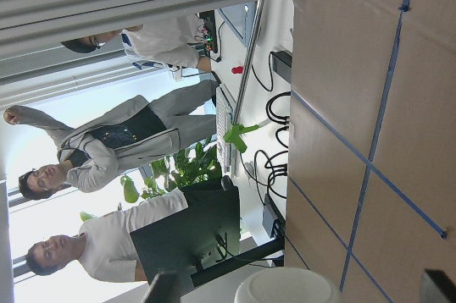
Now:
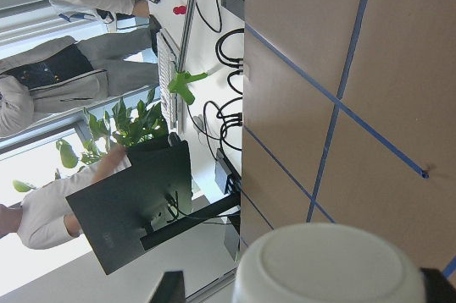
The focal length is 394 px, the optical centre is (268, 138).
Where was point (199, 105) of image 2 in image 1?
[251, 153]
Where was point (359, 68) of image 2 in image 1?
[386, 136]
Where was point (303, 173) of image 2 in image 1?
[340, 224]
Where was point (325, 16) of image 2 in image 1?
[357, 91]
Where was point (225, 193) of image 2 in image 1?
[271, 236]
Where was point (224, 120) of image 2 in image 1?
[272, 169]
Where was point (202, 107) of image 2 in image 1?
[253, 155]
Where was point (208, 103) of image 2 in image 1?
[259, 152]
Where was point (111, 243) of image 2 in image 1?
hidden
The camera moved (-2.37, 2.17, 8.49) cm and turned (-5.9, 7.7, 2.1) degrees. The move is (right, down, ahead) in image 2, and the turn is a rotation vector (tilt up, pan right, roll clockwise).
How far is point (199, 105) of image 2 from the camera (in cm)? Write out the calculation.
In image 1: (251, 153)
Lens distortion: small
Corrected for the turn = (251, 153) rotated by (5.9, -7.7, -2.1) degrees = (197, 114)
Shift in y = 114 - 105 = 9 px, too small to triangulate
Depth ≈ 124.0 cm
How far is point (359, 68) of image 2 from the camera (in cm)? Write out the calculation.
In image 1: (386, 136)
Lens distortion: small
Corrected for the turn = (386, 136) rotated by (5.9, -7.7, -2.1) degrees = (330, 93)
Shift in x = 330 - 359 = -29 px
Pixels from centre = 330 - 268 = 62 px
Depth = (focal length * move right - pixels from centre * move ahead) / shift = (394 * (-2.37) - 62 * 8.49) / (-29) = (-933.78 - 526.38) / (-29) = -1460.16 / (-29) = 50.4 cm
